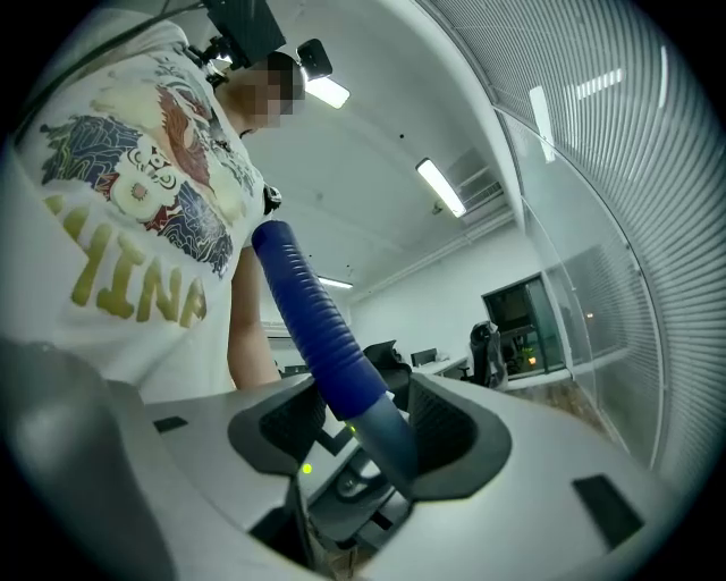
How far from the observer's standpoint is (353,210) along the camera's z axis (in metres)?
3.189

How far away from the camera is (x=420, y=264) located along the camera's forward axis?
4.049m

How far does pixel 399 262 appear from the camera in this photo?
463.6 centimetres

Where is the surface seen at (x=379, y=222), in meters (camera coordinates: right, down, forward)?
(0.279, -1.413, 3.561)

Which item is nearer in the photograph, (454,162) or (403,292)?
(454,162)

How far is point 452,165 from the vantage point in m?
2.468

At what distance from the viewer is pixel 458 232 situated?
363.4cm

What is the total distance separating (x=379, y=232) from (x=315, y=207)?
60.02 inches

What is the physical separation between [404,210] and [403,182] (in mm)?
665

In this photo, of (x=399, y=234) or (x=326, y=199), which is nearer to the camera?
(x=326, y=199)

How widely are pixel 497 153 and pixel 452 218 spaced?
2.221 meters

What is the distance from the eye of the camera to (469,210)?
283.8cm

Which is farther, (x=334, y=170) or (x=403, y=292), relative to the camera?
(x=403, y=292)

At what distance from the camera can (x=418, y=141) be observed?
2.108 m

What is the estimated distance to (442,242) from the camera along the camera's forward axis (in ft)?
12.178

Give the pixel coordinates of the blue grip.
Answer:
[313, 312]

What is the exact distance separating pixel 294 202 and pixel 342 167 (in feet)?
3.483

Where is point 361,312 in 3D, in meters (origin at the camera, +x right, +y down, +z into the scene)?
(-0.176, 0.820, 5.640)
